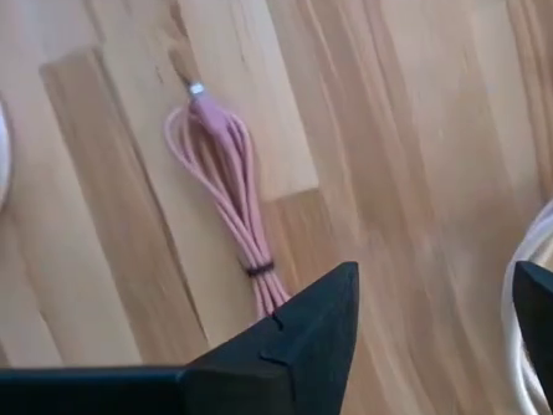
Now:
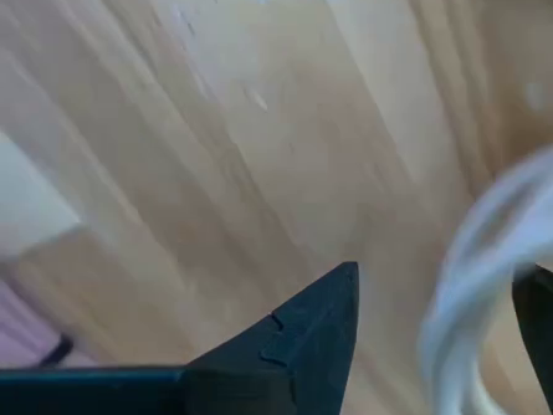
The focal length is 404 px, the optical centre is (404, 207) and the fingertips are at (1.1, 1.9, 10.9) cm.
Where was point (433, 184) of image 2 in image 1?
[521, 188]
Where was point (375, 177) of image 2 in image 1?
[490, 178]
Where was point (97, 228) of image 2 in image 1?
[324, 192]
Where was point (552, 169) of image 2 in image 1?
out of view
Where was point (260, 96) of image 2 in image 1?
[441, 130]
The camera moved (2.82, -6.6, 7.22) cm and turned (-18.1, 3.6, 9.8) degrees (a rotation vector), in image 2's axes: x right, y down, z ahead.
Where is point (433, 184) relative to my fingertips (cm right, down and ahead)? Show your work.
Match in image 1: (521, 188)
Lens distortion: small
With the camera's turn undone = (521, 188) rotated by (18.1, -3.6, -9.8) degrees = (485, 36)
Parallax in y = 36 − 184 = -148 px
Pixels from centre = 36 − 207 = -171 px
Depth = (focal length × move down − pixels from centre × move ahead) / parallax = (404 × (-6.6) − (-171) × 7.22) / (-148) = (-2666.4 − (-1234.62)) / (-148) = -1431.78 / (-148) = 9.7 cm
Right of the camera = (x − centre x) × depth / focal length = (433 − 404) × 9.7 / 404 = 0.7 cm
Down from the camera = (y − centre y) × depth / focal length = (184 − 207) × 9.7 / 404 = -0.6 cm
From the fingertips = (right, down, depth) − fingertips = (0.7, -0.6, 9.7) − (1.1, 1.9, 10.9) = (-0.4, -2.5, -1.2) cm
Is that point where the fingertips would close? no
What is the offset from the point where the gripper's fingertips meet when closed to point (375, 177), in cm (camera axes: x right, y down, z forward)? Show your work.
Match in image 1: (490, 178)
Lens distortion: small
With the camera's turn undone = (490, 178) rotated by (18.1, -3.6, -9.8) degrees = (452, 30)
Parallax in y = 30 − 177 = -147 px
Pixels from centre = 30 − 207 = -177 px
Depth = (focal length × move down − pixels from centre × move ahead) / parallax = (404 × (-6.6) − (-177) × 7.22) / (-147) = (-2666.4 − (-1277.94)) / (-147) = -1388.46 / (-147) = 9.4 cm
Right of the camera = (x − centre x) × depth / focal length = (375 − 404) × 9.4 / 404 = -0.7 cm
Down from the camera = (y − centre y) × depth / focal length = (177 − 207) × 9.4 / 404 = -0.7 cm
From the fingertips = (right, down, depth) − fingertips = (-0.7, -0.7, 9.4) − (1.1, 1.9, 10.9) = (-1.8, -2.6, -1.5) cm
Is that point where the fingertips would close? no
